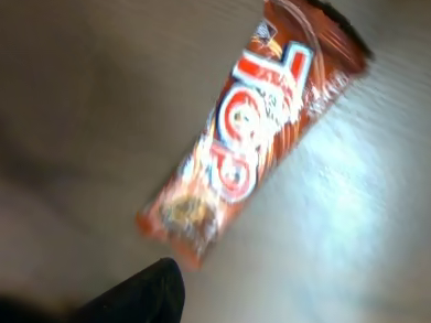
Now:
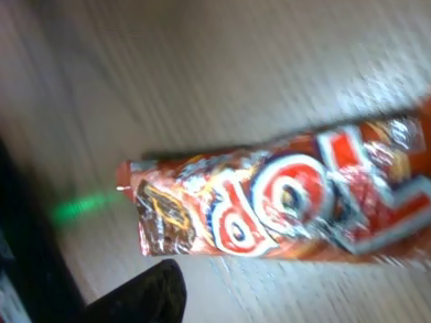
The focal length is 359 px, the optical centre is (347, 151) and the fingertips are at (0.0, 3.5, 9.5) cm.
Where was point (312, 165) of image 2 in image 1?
[239, 89]
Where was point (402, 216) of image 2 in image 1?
[297, 74]
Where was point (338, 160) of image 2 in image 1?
[253, 74]
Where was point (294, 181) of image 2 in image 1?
[237, 106]
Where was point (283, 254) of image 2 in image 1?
[268, 156]
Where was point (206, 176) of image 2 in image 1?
[192, 156]
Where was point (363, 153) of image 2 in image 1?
[257, 58]
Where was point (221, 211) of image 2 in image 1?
[215, 171]
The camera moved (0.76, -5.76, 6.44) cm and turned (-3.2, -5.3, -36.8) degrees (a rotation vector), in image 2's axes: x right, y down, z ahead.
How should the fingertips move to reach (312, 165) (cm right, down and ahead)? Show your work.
In image 1: (239, 89)
Lens distortion: small
Corrected for the turn = (239, 89) rotated by (3.2, 5.3, 36.8) degrees = (335, 28)
Parallax in y = 28 - 165 = -137 px
Pixels from centre = 28 - 151 = -123 px
Depth = (focal length · move down - pixels from centre · move ahead) / parallax = (359 · (-5.76) - (-123) · 6.44) / (-137) = (-2067.84 - (-792.12)) / (-137) = -1275.72 / (-137) = 9.3 cm
Right of the camera = (x - centre x) · depth / focal length = (312 - 347) · 9.3 / 359 = -0.9 cm
Down from the camera = (y - centre y) · depth / focal length = (165 - 151) · 9.3 / 359 = 0.4 cm
From the fingertips = (right, down, depth) - fingertips = (-0.9, 0.4, 9.3) - (0.0, 3.5, 9.5) = (-0.9, -3.1, -0.2) cm
Would the fingertips close on that exact spot? no
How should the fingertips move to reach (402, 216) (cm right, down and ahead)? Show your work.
In image 1: (297, 74)
Lens distortion: small
Corrected for the turn = (297, 74) rotated by (3.2, 5.3, 36.8) degrees = (391, 50)
Parallax in y = 50 - 216 = -166 px
Pixels from centre = 50 - 151 = -101 px
Depth = (focal length · move down - pixels from centre · move ahead) / parallax = (359 · (-5.76) - (-101) · 6.44) / (-166) = (-2067.84 - (-650.44)) / (-166) = -1417.4 / (-166) = 8.5 cm
Right of the camera = (x - centre x) · depth / focal length = (402 - 347) · 8.5 / 359 = 1.3 cm
Down from the camera = (y - centre y) · depth / focal length = (216 - 151) · 8.5 / 359 = 1.5 cm
From the fingertips = (right, down, depth) - fingertips = (1.3, 1.5, 8.5) - (0.0, 3.5, 9.5) = (1.3, -2.0, -1.0) cm
Would the fingertips close on that exact spot? no
